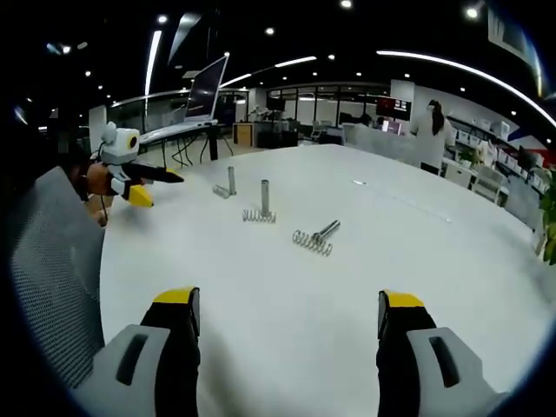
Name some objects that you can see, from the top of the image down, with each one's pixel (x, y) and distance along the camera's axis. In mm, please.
laptop: [204, 92]; 521 mm
white chair: [319, 127]; 5500 mm
metal bolt: [265, 184]; 269 mm
metal bolt: [232, 188]; 360 mm
metal spring: [218, 189]; 370 mm
metal spring: [248, 215]; 295 mm
metal bolt: [320, 237]; 240 mm
metal spring: [307, 241]; 245 mm

